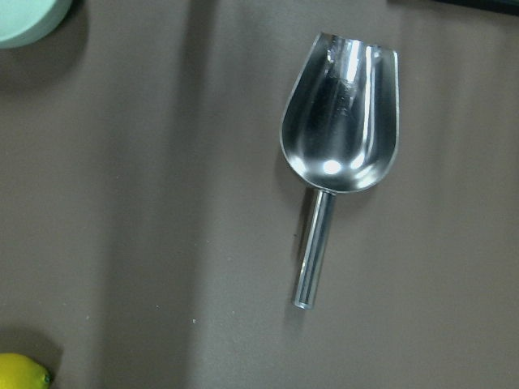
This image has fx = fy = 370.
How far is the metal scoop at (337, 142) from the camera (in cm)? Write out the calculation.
Real size ≈ 23.0 cm
Opposite edges: (302, 308), (359, 41)
Apparent size = √((359 - 302)² + (308 - 41)²) = 273 px
Depth = focal length × real size / apparent size = 370 × 23.0 / 273 = 31.2 cm
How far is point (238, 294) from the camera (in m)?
0.344
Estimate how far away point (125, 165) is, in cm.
34.0
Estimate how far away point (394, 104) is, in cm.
31.0
